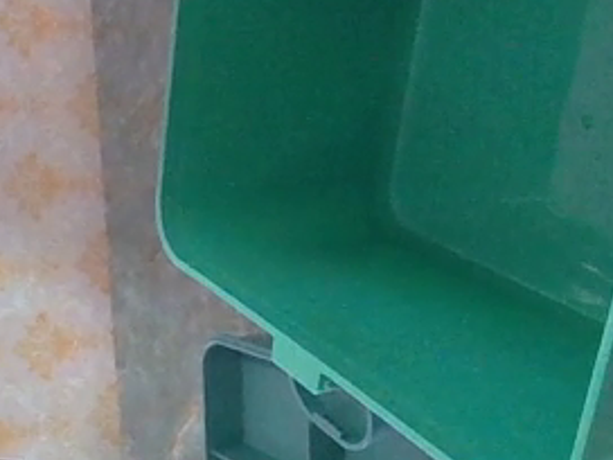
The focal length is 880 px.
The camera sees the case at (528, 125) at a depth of 14 inches.
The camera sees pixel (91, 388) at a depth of 31 inches.
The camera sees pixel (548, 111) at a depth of 14 inches.
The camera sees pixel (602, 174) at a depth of 13 inches.
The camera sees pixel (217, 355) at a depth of 21 inches.
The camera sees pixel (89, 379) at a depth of 31 inches.
